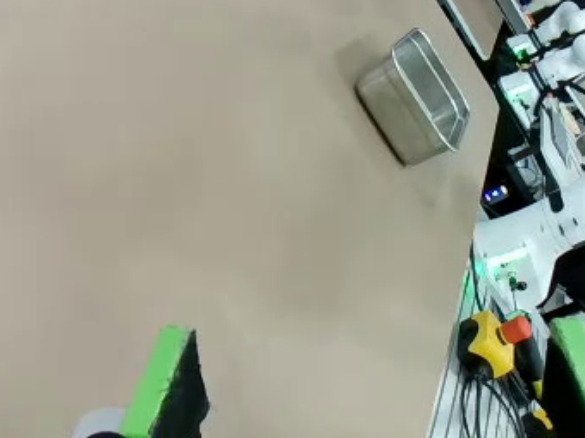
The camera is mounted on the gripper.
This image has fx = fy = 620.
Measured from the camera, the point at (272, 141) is 45.8 centimetres away.
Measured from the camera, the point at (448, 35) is 109.9 centimetres away.
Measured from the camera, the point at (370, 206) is 53.6 centimetres away.
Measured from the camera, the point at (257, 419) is 32.6 centimetres away.
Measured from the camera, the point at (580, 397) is 11.0 centimetres away.
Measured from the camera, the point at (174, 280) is 32.3 centimetres away.
